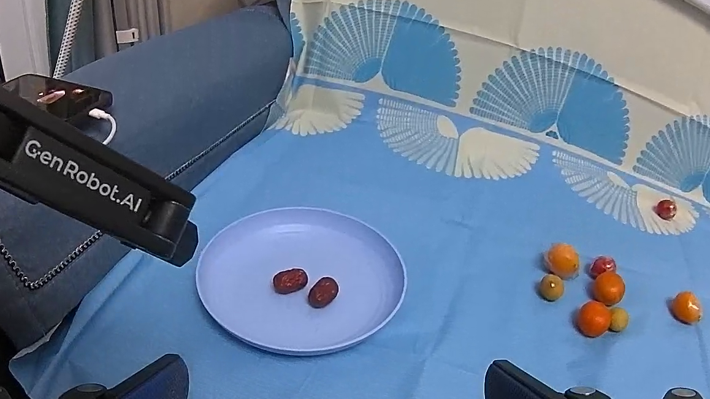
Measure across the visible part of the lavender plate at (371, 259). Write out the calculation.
True size ≈ 20.0 cm
Edges: (195, 281), (406, 281)
Apparent size = 406 − 195 = 211 px
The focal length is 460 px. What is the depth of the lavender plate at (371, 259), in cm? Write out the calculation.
Distance = focal length × true size / apparent size = 460 × 20.0 / 211 = 43.6 cm
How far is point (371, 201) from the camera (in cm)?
57.8
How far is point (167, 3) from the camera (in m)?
1.01
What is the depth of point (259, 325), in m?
0.40
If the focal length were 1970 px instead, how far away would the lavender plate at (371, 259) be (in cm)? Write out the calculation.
Distance = focal length × true size / apparent size = 1970 × 20.0 / 211 = 186.7 cm
